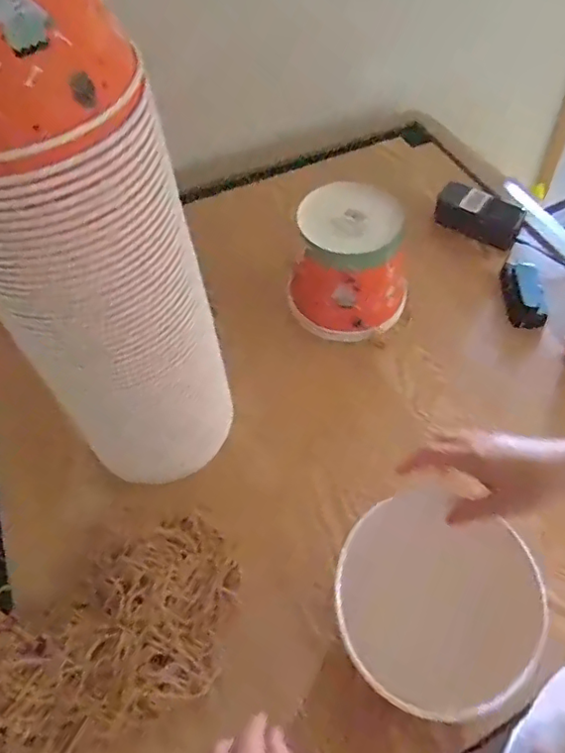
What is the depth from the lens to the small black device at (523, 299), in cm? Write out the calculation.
Opposite edges: (516, 261), (531, 329)
Real size across the line of sight ≈ 9.9 cm
Apparent size = √((531 - 516)² + (329 - 261)²) = 70 px
Focal length ≈ 580 px
Distance from the camera = focal length · real size / apparent size = 580 · 9.9 / 70 = 82.0 cm
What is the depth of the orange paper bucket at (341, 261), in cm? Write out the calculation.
Opposite edges: (347, 181), (347, 341)
Real size across the line of sight ≈ 20.4 cm
Apparent size = 341 - 181 = 160 px
Distance from the camera = focal length · real size / apparent size = 580 · 20.4 / 160 = 74.0 cm
